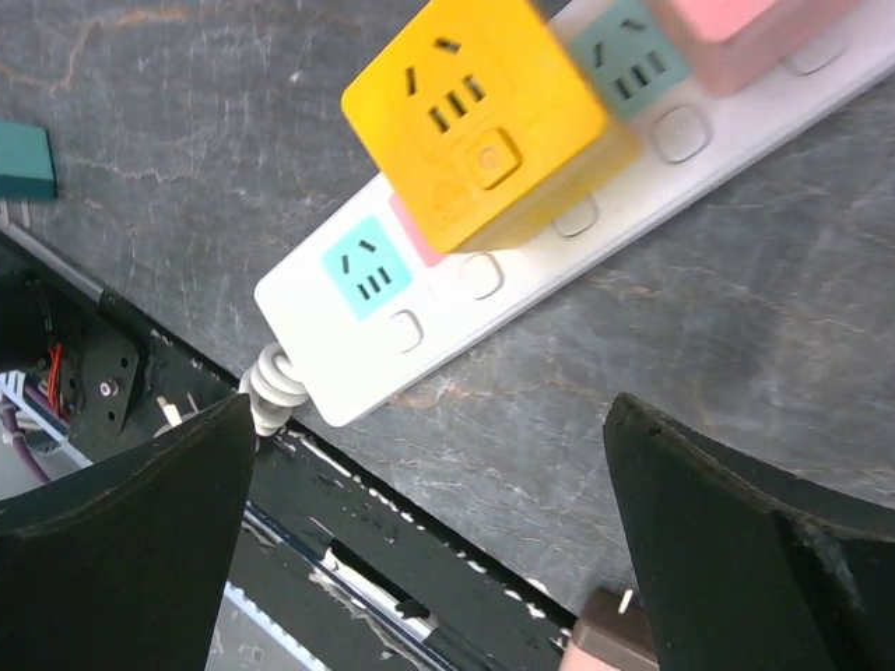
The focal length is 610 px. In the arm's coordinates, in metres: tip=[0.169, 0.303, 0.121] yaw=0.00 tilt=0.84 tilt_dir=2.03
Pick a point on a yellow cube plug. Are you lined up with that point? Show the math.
Yellow cube plug: pixel (494, 139)
Going straight down, the gripper lands at: (556, 338)
Error right in the picture ≈ 0.006 m, ignoring height (the point only appears left of the landing spot because of the viewpoint)
Error up in the picture ≈ 0.067 m
Picture right, in the arm's axes = (cos(yaw), sin(yaw)) = (cos(0.00), sin(0.00)) = (1.000, 0.000)
Picture up, in the arm's axes = (-sin(yaw), cos(yaw)) = (0.000, 1.000)
Move = error right × picture right + error up × picture up = 0.006 × (1.000, 0.000) + 0.067 × (0.000, 1.000) = (0.006, 0.067) m
Goal = tip + move = (0.169, 0.303) + (0.006, 0.067) = (0.175, 0.370) m
Distance to move = √(0.006² + 0.067²) = 0.067 m
Lined up (within 0.02 m)? 0.067 ≥ 0.02, so no
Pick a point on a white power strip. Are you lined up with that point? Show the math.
White power strip: pixel (453, 297)
Going straight down, the gripper lands at: (556, 338)
Error right in the picture ≈ -0.034 m
Error up in the picture ≈ 0.019 m
Picture right, in the arm's axes = (cos(yaw), sin(yaw)) = (cos(0.00), sin(0.00)) = (1.000, 0.000)
Picture up, in the arm's axes = (-sin(yaw), cos(yaw)) = (0.000, 1.000)
Move = error right × picture right + error up × picture up = -0.034 × (1.000, 0.000) + 0.019 × (0.000, 1.000) = (-0.034, 0.019) m
Goal = tip + move = (0.169, 0.303) + (-0.034, 0.019) = (0.135, 0.322) m
Distance to move = √((-0.034)² + 0.019²) = 0.039 m
Lined up (within 0.02 m)? 0.039 ≥ 0.02, so no
